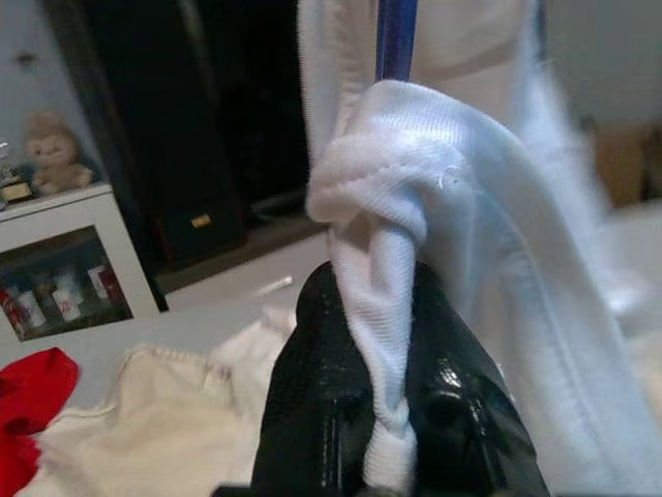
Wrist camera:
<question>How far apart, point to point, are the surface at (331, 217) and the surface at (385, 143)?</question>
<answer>1.6 cm</answer>
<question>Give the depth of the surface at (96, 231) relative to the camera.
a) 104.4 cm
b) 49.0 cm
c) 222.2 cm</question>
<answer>a)</answer>
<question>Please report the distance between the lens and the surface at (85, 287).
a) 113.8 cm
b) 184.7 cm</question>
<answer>a)</answer>
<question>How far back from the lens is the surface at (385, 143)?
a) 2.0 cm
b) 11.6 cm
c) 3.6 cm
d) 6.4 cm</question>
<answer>d)</answer>
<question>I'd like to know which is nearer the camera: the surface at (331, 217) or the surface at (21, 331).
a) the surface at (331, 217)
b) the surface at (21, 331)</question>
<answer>a)</answer>
